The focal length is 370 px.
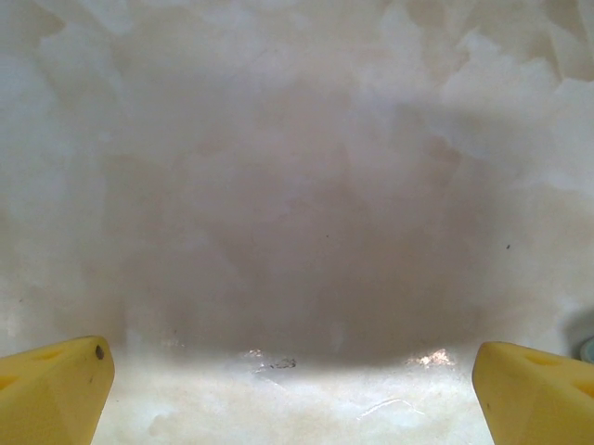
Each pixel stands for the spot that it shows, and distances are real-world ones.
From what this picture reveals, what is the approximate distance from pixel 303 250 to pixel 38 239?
71 mm

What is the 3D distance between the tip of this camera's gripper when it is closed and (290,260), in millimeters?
26

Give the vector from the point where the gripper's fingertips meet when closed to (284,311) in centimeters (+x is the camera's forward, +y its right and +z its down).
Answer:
(1.0, -0.3, -1.0)

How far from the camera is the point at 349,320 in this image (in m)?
0.105

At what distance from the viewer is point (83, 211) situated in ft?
0.315

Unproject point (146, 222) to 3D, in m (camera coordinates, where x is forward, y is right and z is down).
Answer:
(0.097, -0.039, -0.001)

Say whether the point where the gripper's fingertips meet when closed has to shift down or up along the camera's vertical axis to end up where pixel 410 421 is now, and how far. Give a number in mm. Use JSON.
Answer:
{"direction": "down", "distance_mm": 26}

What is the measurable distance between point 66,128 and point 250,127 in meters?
0.047

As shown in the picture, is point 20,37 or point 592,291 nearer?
point 20,37

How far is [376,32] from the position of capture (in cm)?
9.3

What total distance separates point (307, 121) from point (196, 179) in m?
0.033

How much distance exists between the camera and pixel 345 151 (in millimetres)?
98

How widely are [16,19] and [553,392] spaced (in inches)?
5.63

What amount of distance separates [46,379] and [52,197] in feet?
0.155

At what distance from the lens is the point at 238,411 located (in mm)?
108

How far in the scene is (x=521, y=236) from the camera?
10.5 centimetres

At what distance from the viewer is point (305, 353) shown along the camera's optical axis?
10.6 cm

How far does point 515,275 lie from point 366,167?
0.056 meters

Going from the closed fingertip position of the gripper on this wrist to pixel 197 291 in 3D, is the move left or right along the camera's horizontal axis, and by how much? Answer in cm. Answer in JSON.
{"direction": "left", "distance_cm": 2.7}

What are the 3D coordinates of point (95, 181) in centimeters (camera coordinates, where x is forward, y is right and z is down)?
(9.5, -5.1, -1.2)

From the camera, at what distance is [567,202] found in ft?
0.340

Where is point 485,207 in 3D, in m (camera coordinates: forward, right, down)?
(0.102, 0.055, -0.005)

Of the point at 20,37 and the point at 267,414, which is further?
the point at 267,414

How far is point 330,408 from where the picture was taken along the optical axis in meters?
0.110
